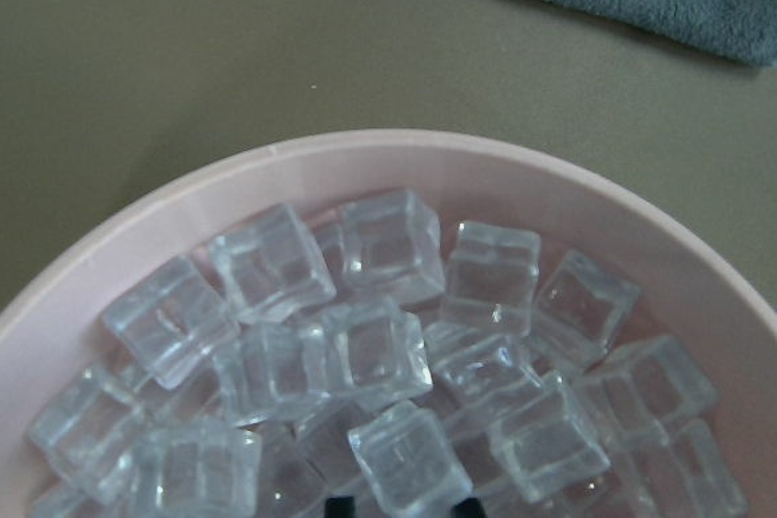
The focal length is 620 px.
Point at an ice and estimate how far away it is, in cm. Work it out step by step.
Position in the image: (171, 317)
Endpoints: (132, 354), (210, 287)
Apparent size = √((210 - 132)² + (354 - 287)²) = 103 px
Real size ≈ 2.5 cm
Depth = focal length · real size / apparent size = 620 · 2.5 / 103 = 15.0 cm
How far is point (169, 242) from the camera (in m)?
0.143
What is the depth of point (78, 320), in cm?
13.8
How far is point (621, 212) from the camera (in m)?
0.135
